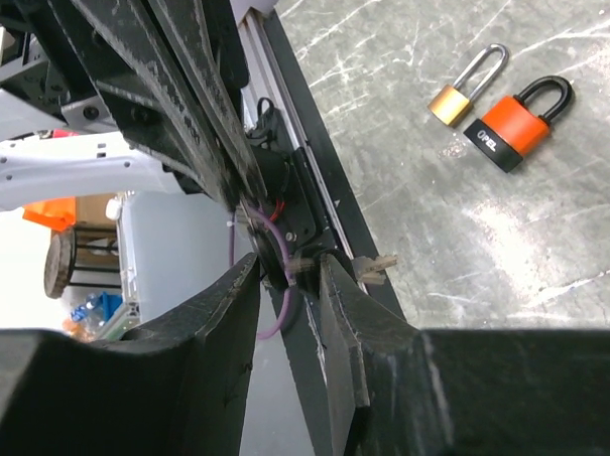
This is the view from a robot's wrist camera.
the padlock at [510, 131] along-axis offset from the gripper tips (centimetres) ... 15.0
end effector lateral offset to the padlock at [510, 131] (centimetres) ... right 15.5
